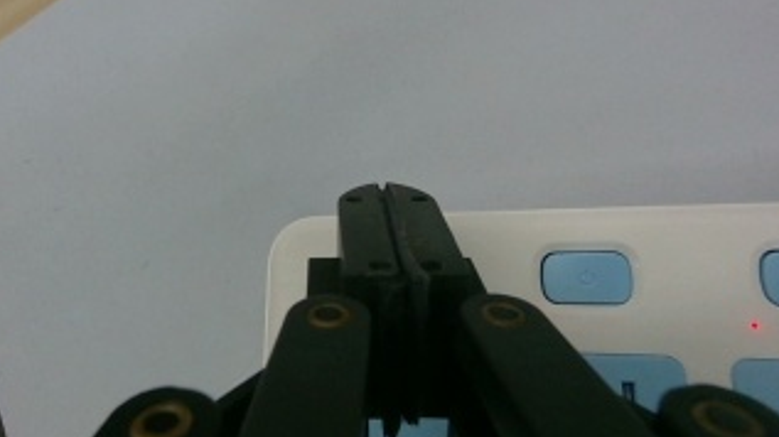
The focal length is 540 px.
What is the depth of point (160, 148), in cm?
18.7
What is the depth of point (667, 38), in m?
0.151
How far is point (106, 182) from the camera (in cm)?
19.0
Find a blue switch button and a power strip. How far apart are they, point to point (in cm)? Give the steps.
Blue switch button: pixel (586, 276), depth: about 11.5 cm
Power strip: pixel (699, 295), depth: about 10.9 cm
Gap across the image: about 2.1 cm
Depth gap = 11.5 - 10.9 = 0.6 cm
Straight-line distance = sqrt(gap across the image^2 + depth gap^2) = sqrt(2.1^2 + 0.6^2) = 2.2 cm
